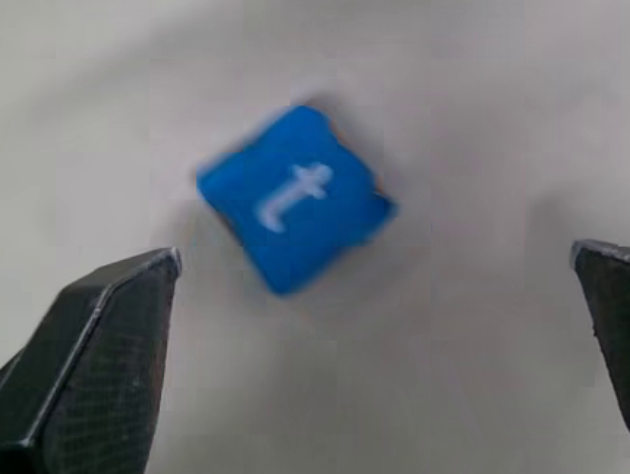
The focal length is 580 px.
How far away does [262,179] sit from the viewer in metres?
0.116

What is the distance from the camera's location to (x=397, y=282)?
11.9cm

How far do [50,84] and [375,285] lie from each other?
0.085 meters

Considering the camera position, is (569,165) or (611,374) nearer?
(611,374)

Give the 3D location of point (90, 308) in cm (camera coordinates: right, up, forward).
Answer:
(-2.8, -0.9, 7.2)

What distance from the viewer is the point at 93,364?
0.068 metres

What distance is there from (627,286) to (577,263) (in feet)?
0.052

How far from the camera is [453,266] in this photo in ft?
0.391

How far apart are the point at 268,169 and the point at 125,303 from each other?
48 millimetres

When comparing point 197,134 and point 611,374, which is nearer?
point 611,374

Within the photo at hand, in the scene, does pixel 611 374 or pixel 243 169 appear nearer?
pixel 611 374

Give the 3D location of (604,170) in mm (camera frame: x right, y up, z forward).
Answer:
(63, 14, 124)

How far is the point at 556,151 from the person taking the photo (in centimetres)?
12.5

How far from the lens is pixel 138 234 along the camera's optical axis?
122 millimetres

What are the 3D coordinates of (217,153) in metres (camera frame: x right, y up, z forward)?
(-0.021, 0.018, 0.126)

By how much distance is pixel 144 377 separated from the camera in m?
0.082

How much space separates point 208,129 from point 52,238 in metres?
0.040

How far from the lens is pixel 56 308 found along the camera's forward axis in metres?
0.073

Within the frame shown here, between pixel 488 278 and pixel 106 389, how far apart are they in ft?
0.255

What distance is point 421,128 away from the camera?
12.7 cm

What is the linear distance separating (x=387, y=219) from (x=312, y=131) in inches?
0.94
